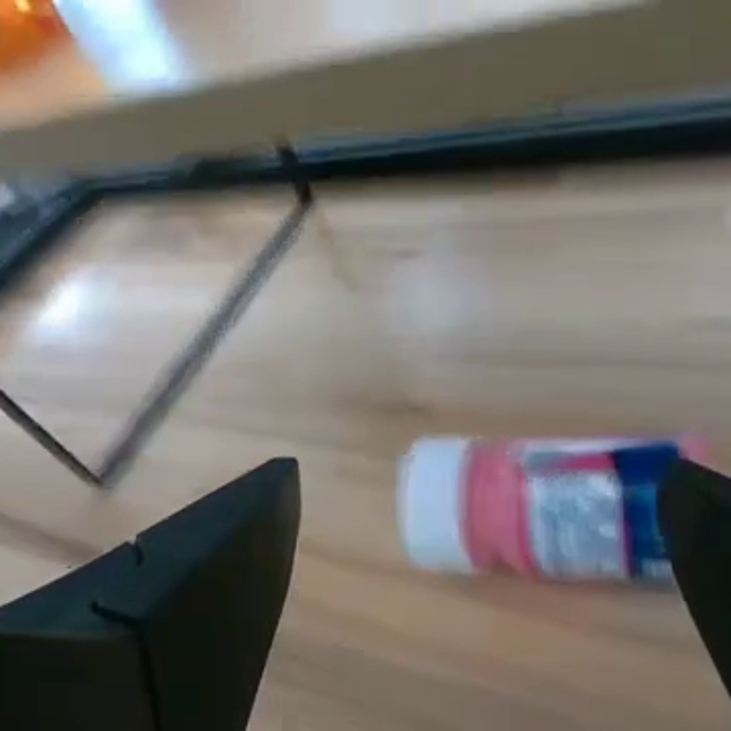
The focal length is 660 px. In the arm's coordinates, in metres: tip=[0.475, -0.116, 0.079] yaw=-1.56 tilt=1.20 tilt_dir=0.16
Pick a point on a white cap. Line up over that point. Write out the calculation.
White cap: pixel (431, 470)
Where the gripper would land: (590, 682)
Error right in the image ≈ -0.029 m
Error up in the image ≈ 0.050 m
Image right, in the arm's axes = (cos(yaw), sin(yaw)) = (cos(-1.56), sin(-1.56)) = (0.011, -1.000)
Image up, in the arm's axes = (-sin(yaw), cos(yaw)) = (1.000, 0.011)
Move = error right × image right + error up × image up = -0.029 × (0.011, -1.000) + 0.050 × (1.000, 0.011) = (0.050, 0.030) m
Goal = tip + move = (0.475, -0.116) + (0.050, 0.030) = (0.525, -0.086) m
Distance to move = √(0.050² + 0.030²) = 0.058 m
Lined up before the move (within 0.02 m)? 0.058 ≥ 0.02, so no
